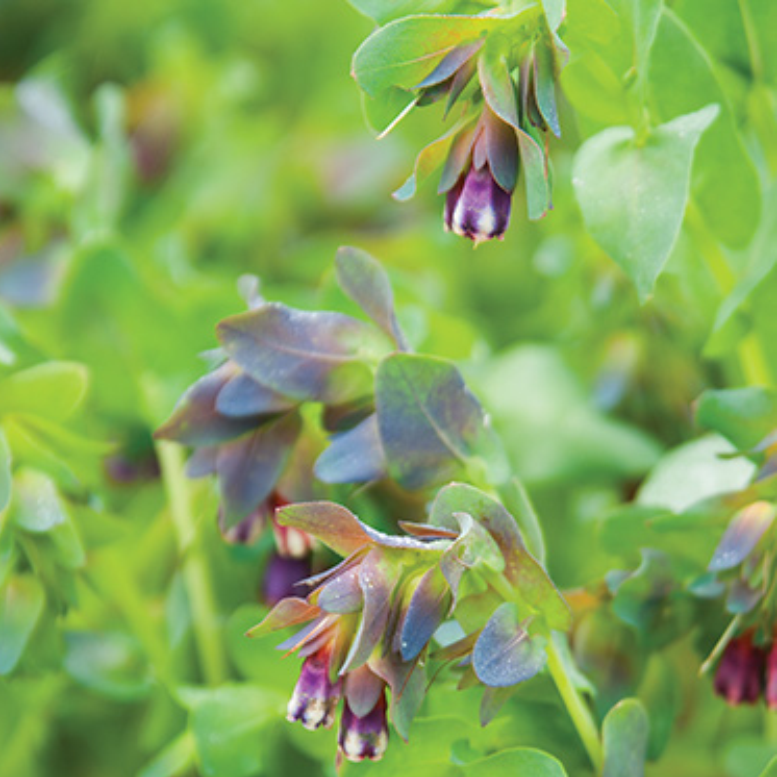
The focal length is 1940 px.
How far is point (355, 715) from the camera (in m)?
0.393
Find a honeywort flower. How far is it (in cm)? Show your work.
Pixel: (403, 615)
Endpoints: (290, 703), (523, 544)
Span in pixels = √((523 - 290)² + (703 - 544)²) = 282 px
Actual span ≈ 5.7 cm
Depth = focal length · actual span / span in pixels = 1940 · 5.7 / 282 = 39.2 cm
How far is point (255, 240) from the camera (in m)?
0.696
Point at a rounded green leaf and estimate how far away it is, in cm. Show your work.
Pixel: (638, 192)
Endpoints: (619, 263), (657, 128)
Span in pixels = √((657 - 619)² + (263 - 128)²) = 140 px
Actual span ≈ 3.1 cm
Depth = focal length · actual span / span in pixels = 1940 · 3.1 / 140 = 43.0 cm
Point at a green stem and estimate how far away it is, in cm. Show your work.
Pixel: (194, 567)
Endpoints: (167, 442), (217, 686)
Span in pixels = √((217 - 167)² + (686 - 442)²) = 249 px
Actual span ≈ 6.7 cm
Depth = focal length · actual span / span in pixels = 1940 · 6.7 / 249 = 52.2 cm
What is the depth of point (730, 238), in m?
0.480
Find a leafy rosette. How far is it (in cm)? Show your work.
Pixel: (332, 378)
Endpoints: (157, 432), (461, 378)
Span in pixels = √((461 - 157)² + (432 - 378)²) = 309 px
Actual span ≈ 6.9 cm
Depth = focal length · actual span / span in pixels = 1940 · 6.9 / 309 = 43.3 cm
